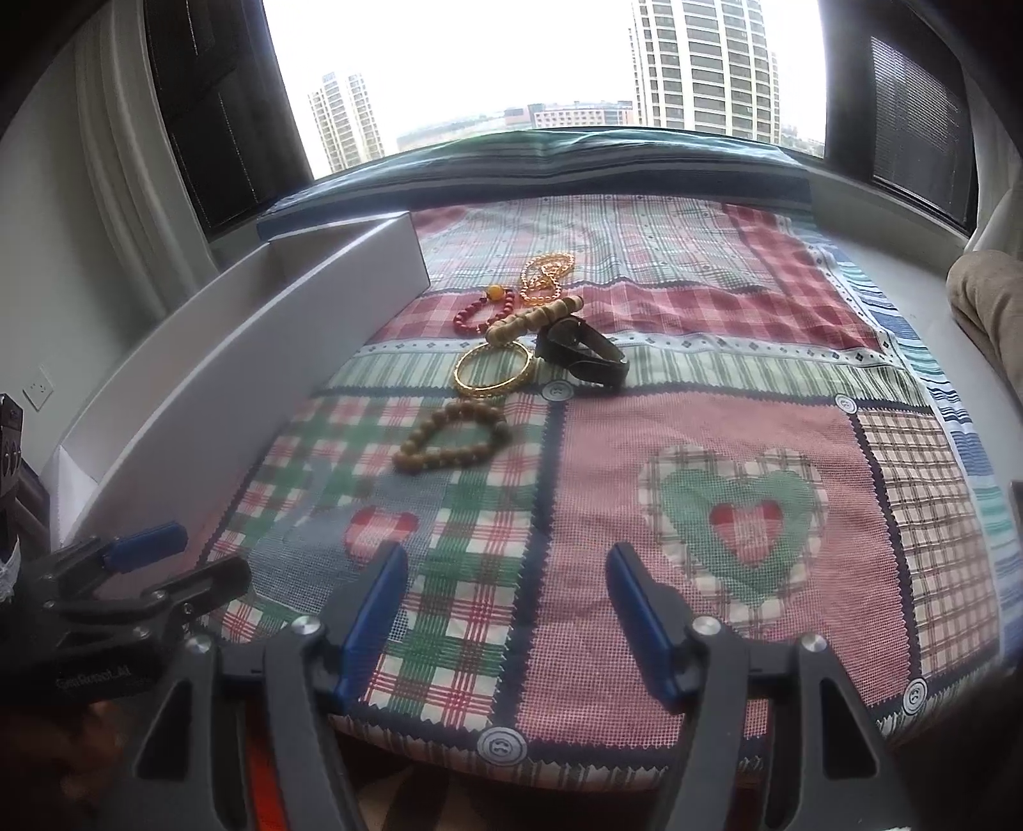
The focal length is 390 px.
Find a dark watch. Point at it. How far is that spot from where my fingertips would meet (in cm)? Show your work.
Where the fingertips would meet: pixel (507, 550), depth ≈ 12.9 cm
Dark watch: pixel (570, 344), depth ≈ 29.2 cm
Forward = object depth - fingertip depth = 29.2 - 12.9 = 16.3 cm
Right of the fingertips ≈ 4.9 cm
Down from the fingertips ≈ -11.0 cm
Distance = √(forward² + right² + down²) = √(16.3² + 4.9² + (-11.0)²) = 20.3 cm
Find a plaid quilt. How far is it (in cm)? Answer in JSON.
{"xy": [783, 468], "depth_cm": 20.5}
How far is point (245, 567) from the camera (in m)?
0.131
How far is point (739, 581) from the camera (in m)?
0.169
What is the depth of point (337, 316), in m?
0.334
